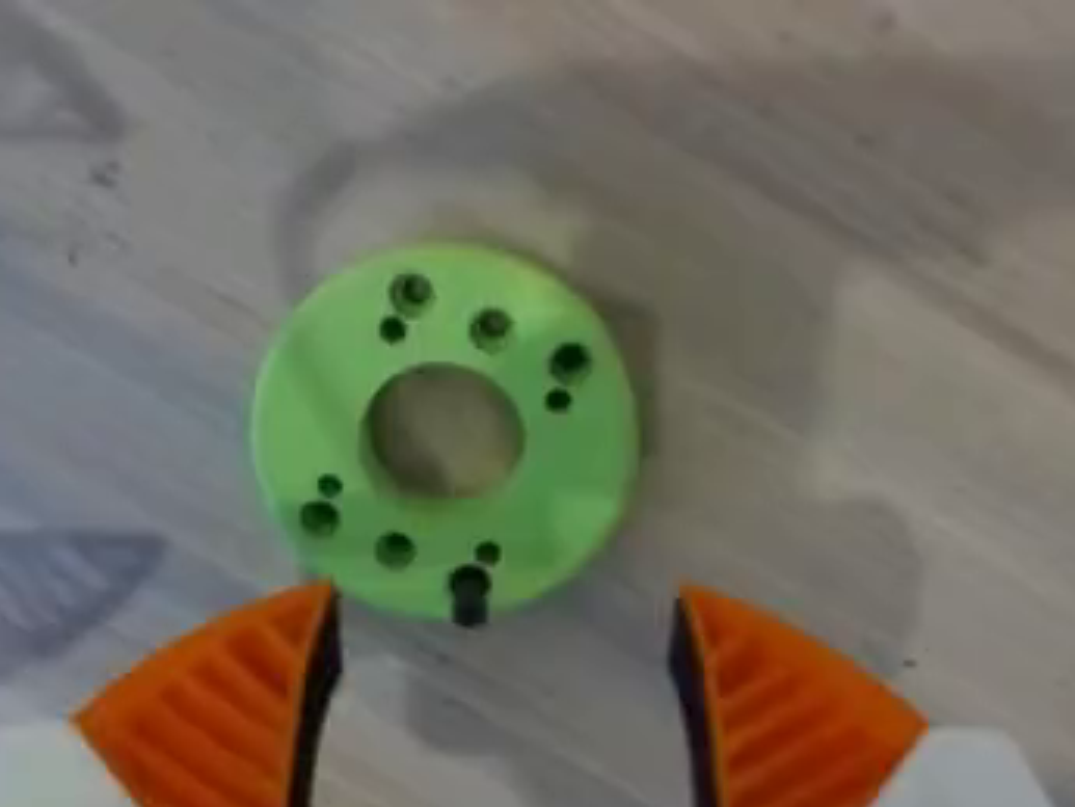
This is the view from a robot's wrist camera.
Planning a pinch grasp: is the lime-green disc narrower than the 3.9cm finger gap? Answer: no
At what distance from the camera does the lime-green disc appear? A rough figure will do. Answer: approximately 25cm
